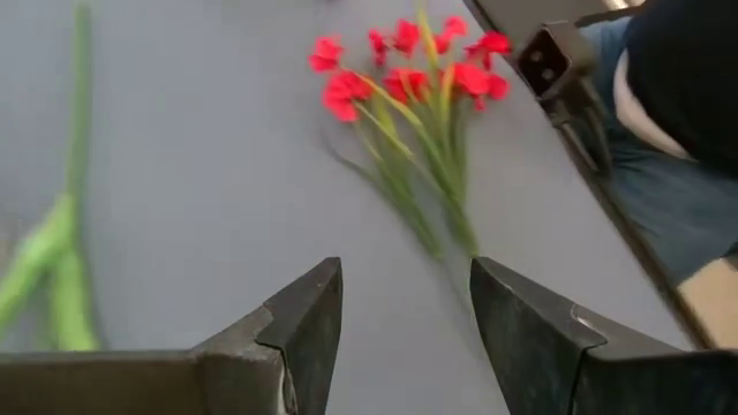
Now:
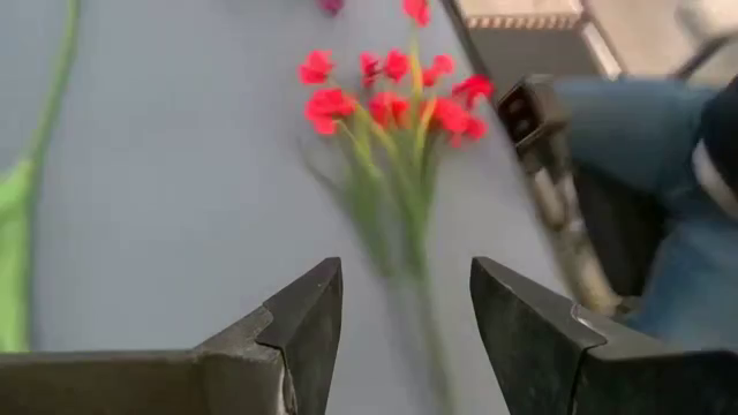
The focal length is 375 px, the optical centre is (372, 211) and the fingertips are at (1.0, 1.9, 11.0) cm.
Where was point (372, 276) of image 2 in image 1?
[420, 256]
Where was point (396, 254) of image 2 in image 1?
[440, 230]
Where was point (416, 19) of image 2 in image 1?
out of view
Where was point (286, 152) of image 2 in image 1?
[310, 145]
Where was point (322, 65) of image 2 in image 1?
[330, 50]
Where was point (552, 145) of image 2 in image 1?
[583, 89]
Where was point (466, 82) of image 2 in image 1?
[480, 42]
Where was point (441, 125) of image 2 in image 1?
[462, 89]
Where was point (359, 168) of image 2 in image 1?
[386, 150]
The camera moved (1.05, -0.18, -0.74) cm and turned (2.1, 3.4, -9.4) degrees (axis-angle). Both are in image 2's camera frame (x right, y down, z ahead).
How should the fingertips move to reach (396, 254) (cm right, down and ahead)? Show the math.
Same point in image 1: (440, 230)
Lens distortion: small
Without the rotation = (440, 230) rotated by (-2.1, -3.4, 9.4) degrees = (412, 253)
Disparity in x = 412 - 396 = 16 px
Pixels from centre = 412 - 372 = 40 px
Depth = (focal length * move right - pixels from centre * move ahead) / disparity = (375 * 1.05 - 40 * (-0.74)) / 16 = (393.75 - (-29.6)) / 16 = 423.35 / 16 = 26.5 cm
Right of the camera = (x - centre x) * depth / focal length = (396 - 372) * 26.5 / 375 = 1.7 cm
Down from the camera = (y - centre y) * depth / focal length = (254 - 211) * 26.5 / 375 = 3.0 cm
From the fingertips = (right, down, depth) - fingertips = (1.7, 3.0, 26.5) - (1.0, 1.9, 11.0) = (0.7, 1.1, 15.5) cm
If I closed now, would that point be between the fingertips? no
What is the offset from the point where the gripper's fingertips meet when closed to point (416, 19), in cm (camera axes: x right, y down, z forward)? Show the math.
Same point in image 1: out of view, so can't triangulate
Estimated depth ~ 27.4 cm
Right of the camera ~ 3.2 cm
Down from the camera ~ -14.2 cm
From the fingertips = (right, down, depth) - fingertips = (3.2, -14.2, 27.4) - (1.0, 1.9, 11.0) = (2.2, -16.1, 16.4) cm
If I closed now, would that point be between the fingertips? no
